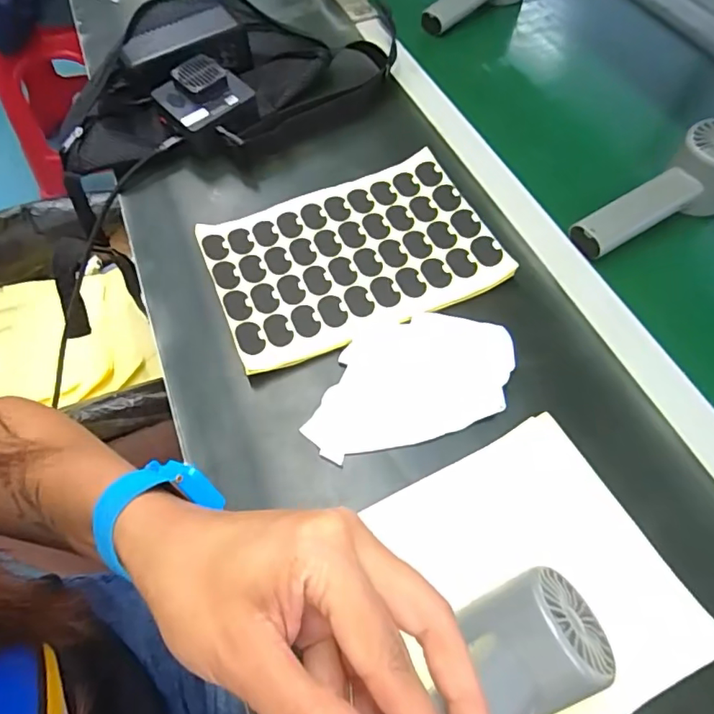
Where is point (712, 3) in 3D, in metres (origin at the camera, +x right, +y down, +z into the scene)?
(0.423, -0.422, 0.646)

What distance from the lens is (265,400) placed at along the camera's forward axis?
1.266 ft

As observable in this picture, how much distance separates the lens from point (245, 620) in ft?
0.571

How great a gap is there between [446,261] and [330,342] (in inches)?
4.55

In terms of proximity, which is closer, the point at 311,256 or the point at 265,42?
the point at 311,256

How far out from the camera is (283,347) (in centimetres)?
39.0

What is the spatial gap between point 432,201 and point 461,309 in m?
0.109

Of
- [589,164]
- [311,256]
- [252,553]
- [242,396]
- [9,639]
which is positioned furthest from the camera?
[589,164]

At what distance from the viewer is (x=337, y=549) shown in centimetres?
17.9

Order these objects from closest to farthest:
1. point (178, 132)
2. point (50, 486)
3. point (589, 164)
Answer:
point (50, 486) → point (178, 132) → point (589, 164)

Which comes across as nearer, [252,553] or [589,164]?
[252,553]

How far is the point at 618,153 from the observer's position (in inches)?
31.47

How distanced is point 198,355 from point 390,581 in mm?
255

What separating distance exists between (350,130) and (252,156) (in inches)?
3.91

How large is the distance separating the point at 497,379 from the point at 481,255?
0.355 feet

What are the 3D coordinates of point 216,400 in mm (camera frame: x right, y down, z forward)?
(-103, 31, 386)

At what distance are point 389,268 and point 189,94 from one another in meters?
0.267

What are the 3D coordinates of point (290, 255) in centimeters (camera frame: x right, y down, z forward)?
(-5.5, -8.4, 43.5)

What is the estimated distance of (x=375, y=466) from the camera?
0.358 meters

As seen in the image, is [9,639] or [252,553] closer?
[252,553]

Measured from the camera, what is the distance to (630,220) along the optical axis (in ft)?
1.418

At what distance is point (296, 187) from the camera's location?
482 mm

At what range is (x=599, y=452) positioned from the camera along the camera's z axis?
0.348 m
